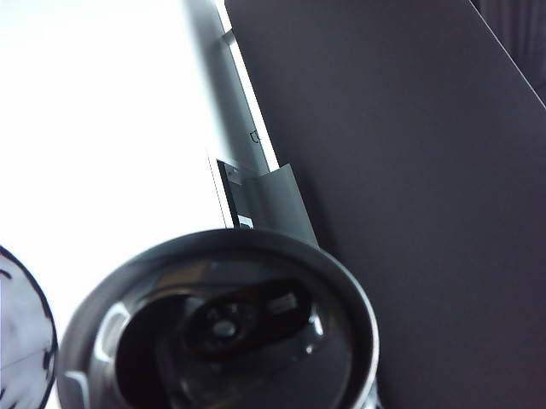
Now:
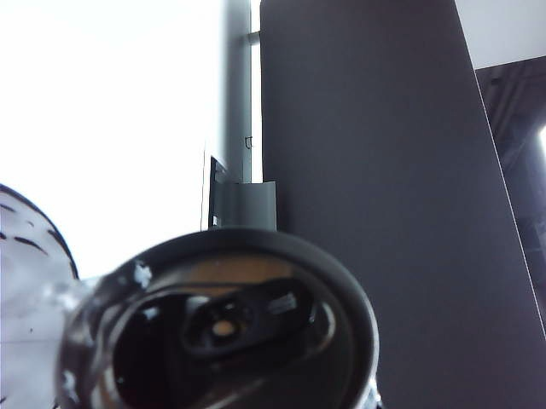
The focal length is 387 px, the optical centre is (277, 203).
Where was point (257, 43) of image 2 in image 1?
[233, 42]
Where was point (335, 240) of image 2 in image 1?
[366, 199]
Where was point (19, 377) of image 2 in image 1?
[21, 392]
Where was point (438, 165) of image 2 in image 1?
[446, 87]
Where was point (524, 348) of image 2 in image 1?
out of view
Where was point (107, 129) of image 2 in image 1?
[98, 163]
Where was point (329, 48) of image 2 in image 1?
[301, 16]
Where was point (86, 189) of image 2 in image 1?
[93, 222]
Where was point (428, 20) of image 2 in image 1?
out of view
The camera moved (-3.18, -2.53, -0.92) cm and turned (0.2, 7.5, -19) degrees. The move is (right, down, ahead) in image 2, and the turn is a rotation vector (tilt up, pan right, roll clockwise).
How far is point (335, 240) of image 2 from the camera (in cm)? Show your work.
Match in image 1: (366, 199)
Lens distortion: small
Without the rotation = (366, 199) rotated by (-0.2, -7.5, 19) degrees = (311, 221)
Parallax in x = 311 - 335 = -24 px
Pixels from centre = 311 - 277 = 34 px
Depth = (focal length × move right - pixels from centre × move ahead) / parallax = (387 × (-3.18) - 34 × (-0.92)) / (-24) = (-1230.66 - (-31.28)) / (-24) = -1199.38 / (-24) = 50.0 cm
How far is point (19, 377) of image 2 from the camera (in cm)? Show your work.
Match in image 1: (21, 392)
Lens distortion: small
Without the rotation = (21, 392) rotated by (-0.2, -7.5, 19) degrees = (-115, 302)
Parallax in x = -115 - 19 = -134 px
Pixels from centre = -115 - 277 = -392 px
Depth = (focal length × move right - pixels from centre × move ahead) / parallax = (387 × (-3.18) - (-392) × (-0.92)) / (-134) = (-1230.66 - 360.64) / (-134) = -1591.3 / (-134) = 11.9 cm
